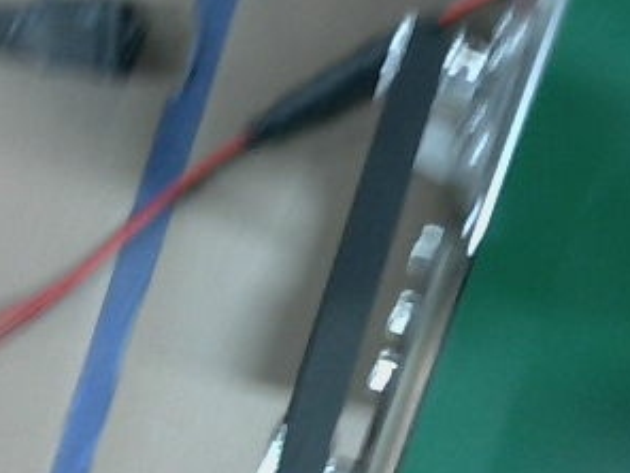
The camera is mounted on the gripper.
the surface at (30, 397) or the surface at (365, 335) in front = surface at (365, 335)
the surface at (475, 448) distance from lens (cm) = 20.9
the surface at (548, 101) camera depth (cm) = 19.4
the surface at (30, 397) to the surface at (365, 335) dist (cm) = 11.3
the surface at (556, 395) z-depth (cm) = 20.6
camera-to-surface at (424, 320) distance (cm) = 20.6
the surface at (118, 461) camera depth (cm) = 28.9
